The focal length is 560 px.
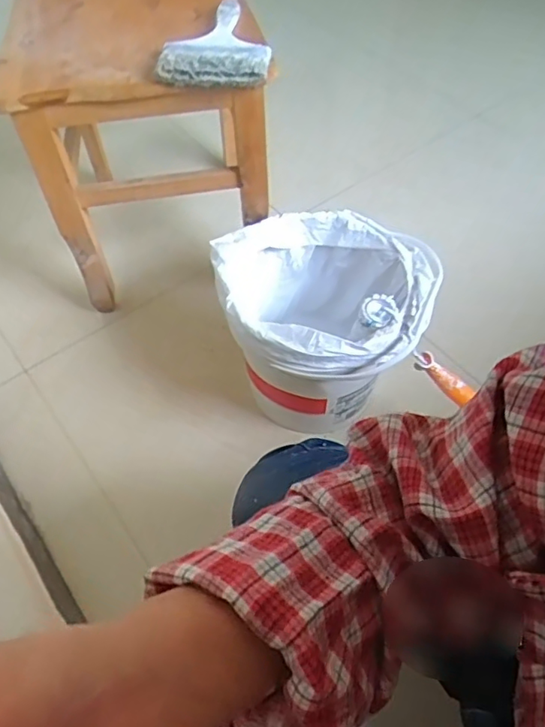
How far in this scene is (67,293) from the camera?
1.043 metres

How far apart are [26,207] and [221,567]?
39.25 inches

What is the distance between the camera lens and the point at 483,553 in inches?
10.25

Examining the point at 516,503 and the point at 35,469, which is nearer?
the point at 516,503

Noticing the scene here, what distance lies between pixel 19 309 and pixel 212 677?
3.092 ft

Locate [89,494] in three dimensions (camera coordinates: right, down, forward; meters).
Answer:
(-0.268, 0.192, 0.822)

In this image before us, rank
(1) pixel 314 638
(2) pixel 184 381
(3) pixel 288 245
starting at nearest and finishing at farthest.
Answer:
(1) pixel 314 638
(3) pixel 288 245
(2) pixel 184 381

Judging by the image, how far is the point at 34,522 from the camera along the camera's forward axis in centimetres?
80.2

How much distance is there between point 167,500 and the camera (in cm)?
82.3

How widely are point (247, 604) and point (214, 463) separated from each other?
2.107 ft

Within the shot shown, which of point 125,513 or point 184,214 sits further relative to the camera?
point 184,214

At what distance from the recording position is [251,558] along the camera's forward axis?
238 millimetres

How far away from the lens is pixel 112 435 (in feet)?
2.874

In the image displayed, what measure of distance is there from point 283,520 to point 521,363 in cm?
15.6

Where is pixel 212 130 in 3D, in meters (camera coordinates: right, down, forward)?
(-0.125, -0.489, 1.178)

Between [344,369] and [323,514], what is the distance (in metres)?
0.422

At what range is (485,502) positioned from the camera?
0.854 feet

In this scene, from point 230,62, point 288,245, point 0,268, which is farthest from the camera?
point 0,268

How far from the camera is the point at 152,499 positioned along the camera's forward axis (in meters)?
0.823

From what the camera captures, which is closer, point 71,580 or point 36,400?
point 71,580

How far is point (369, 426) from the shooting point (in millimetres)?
323

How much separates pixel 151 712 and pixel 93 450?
71.6cm

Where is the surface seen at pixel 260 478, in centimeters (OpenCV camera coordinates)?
(-1.3, 11.8, 57.8)
